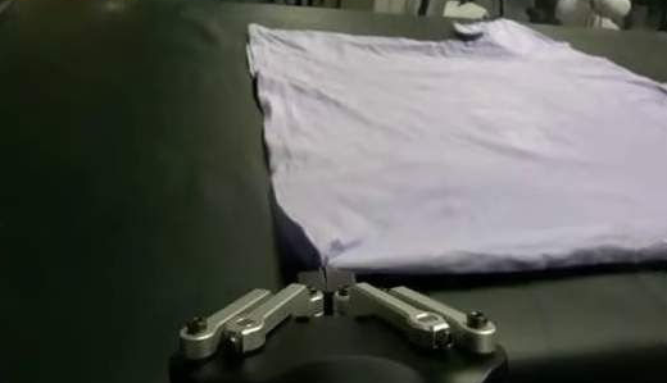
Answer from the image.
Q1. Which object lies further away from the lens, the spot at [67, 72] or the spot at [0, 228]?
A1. the spot at [67, 72]

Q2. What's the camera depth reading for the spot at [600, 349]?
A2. 0.245 m

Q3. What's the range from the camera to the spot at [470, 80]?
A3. 0.506 m

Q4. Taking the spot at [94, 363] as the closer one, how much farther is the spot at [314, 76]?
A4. 0.261 m

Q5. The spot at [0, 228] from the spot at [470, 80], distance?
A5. 0.475 m

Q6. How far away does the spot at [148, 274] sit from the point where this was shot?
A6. 0.232 m

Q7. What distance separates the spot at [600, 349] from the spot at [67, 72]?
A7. 0.479 m

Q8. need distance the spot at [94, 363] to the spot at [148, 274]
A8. 0.053 m

